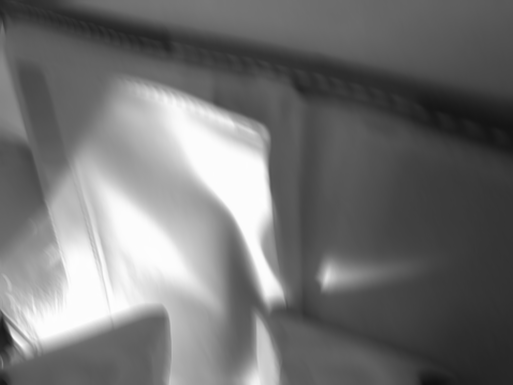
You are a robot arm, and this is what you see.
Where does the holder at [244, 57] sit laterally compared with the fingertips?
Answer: right: 0.004 meters
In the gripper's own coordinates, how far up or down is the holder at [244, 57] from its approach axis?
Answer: up: 0.059 meters
